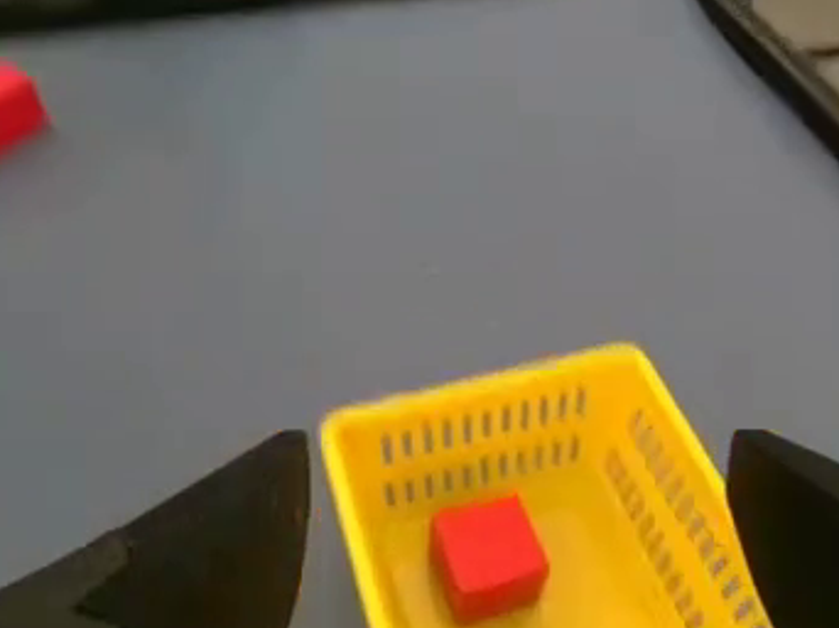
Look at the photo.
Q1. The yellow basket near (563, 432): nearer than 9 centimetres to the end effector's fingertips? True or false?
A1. false

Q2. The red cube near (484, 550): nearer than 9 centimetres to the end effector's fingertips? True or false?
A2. false

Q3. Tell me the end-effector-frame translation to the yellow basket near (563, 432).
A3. right by 3.2 centimetres, then down by 7.8 centimetres, then forward by 15.2 centimetres

